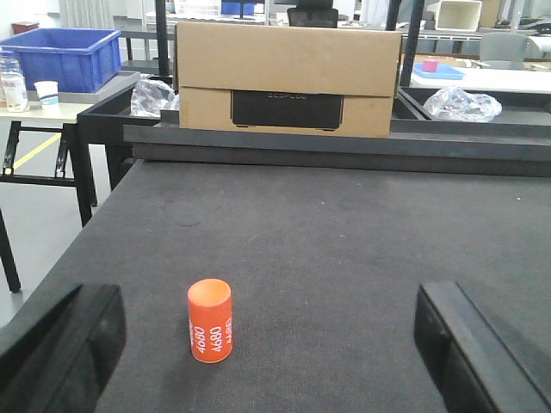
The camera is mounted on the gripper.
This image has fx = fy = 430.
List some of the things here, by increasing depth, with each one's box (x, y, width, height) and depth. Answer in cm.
paper cup: [188, 279, 45, 84]; 43.7 cm
cardboard box: [177, 22, 224, 115]; 89.5 cm
paper cup: [34, 81, 25, 30]; 138.2 cm
clear plastic bag: [131, 79, 45, 39]; 141.5 cm
blue plastic crate: [0, 28, 121, 65]; 145.5 cm
clear plastic bag: [424, 87, 78, 35]; 169.8 cm

